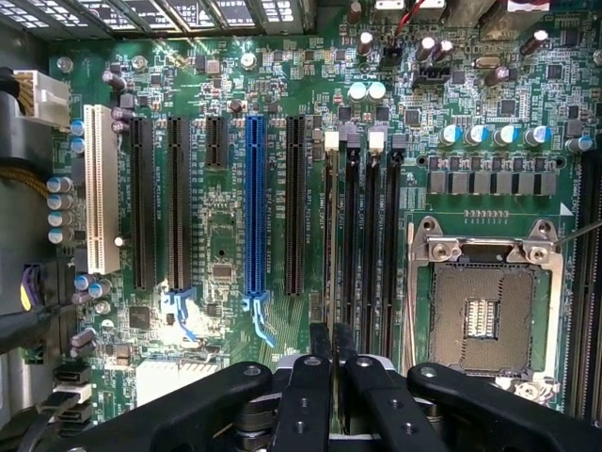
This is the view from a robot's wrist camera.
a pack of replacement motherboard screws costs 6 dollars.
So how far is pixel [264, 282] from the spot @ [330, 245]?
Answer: Around 3.9 centimeters, point to point.
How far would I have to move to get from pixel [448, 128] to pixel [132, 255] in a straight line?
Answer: It's about 17.1 centimeters.
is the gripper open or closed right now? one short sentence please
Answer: the gripper is closed, with its fingers nearly together.
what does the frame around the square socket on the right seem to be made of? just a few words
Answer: silvery metal
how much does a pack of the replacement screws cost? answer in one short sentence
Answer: a pack costs 6 dollars.
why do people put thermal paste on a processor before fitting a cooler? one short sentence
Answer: it fills tiny gaps so heat moves better from the processor to the cooler.
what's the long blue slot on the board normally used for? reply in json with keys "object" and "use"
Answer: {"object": "long blue slot", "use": "plugging in an expansion card"}
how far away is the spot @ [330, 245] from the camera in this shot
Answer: About 19.0 centimeters from the camera.
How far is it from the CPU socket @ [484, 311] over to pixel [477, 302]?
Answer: Close to 0.6 centimeters.
